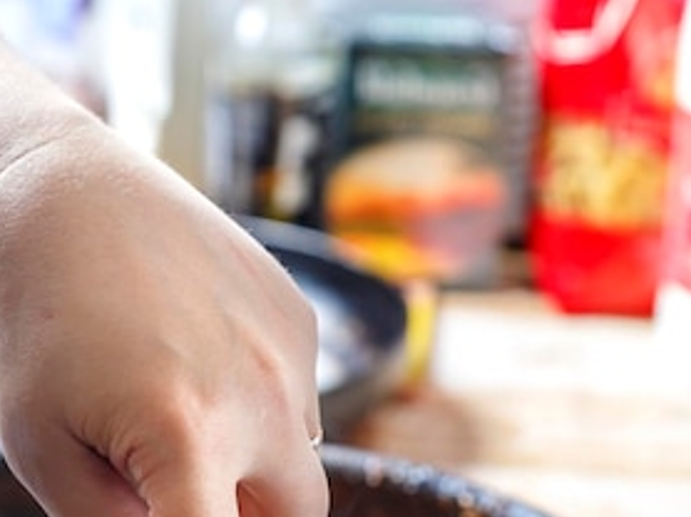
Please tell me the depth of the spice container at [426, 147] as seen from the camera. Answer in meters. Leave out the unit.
1.51

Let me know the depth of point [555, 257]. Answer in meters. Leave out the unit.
1.52

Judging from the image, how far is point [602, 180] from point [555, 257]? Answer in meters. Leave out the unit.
0.05

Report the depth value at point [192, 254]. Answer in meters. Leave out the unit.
0.73

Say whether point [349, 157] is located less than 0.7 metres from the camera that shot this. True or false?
false

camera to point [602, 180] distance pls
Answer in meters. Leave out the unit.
1.48

